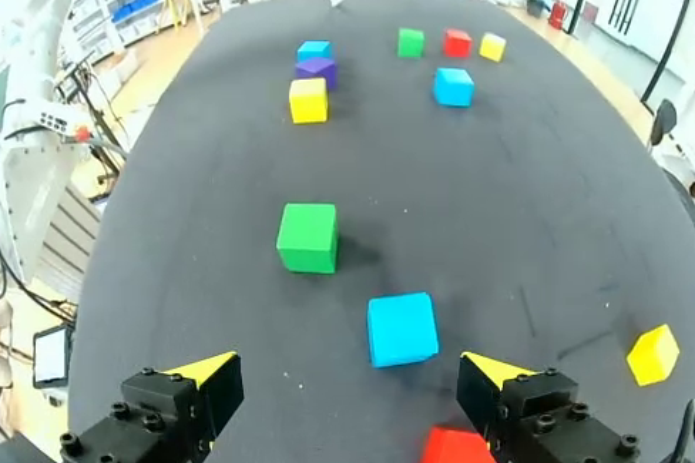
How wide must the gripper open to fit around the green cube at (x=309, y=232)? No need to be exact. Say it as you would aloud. Three centimetres
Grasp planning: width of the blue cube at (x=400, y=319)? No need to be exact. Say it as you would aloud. Three centimetres
